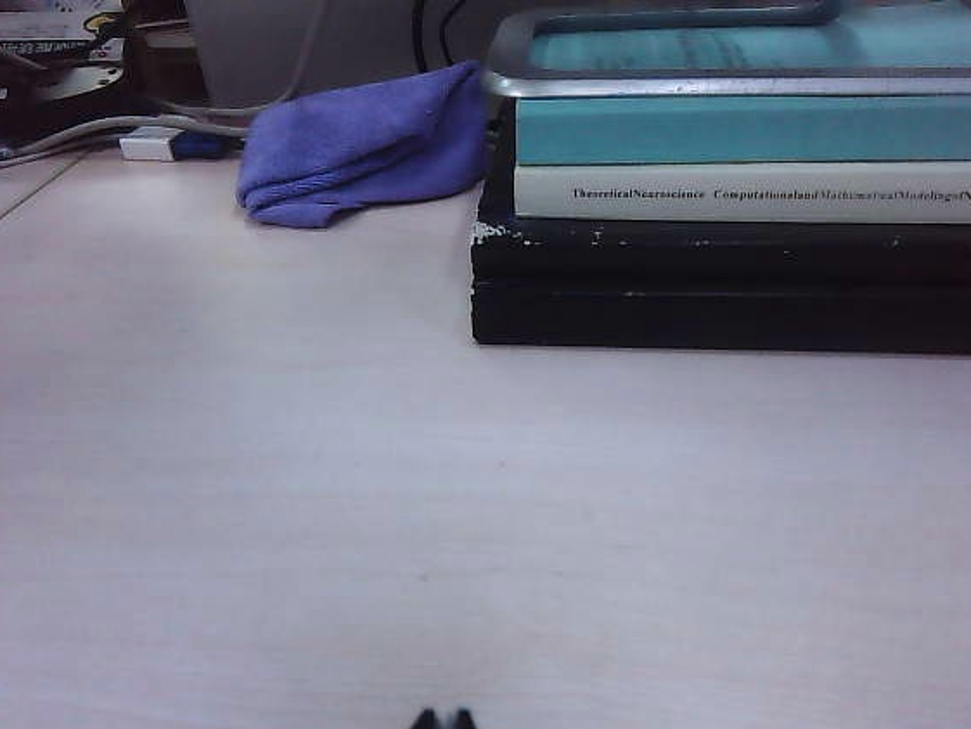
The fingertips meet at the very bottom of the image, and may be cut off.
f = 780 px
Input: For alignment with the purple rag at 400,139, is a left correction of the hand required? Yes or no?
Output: yes
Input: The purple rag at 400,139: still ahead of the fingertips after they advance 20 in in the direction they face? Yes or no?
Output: no
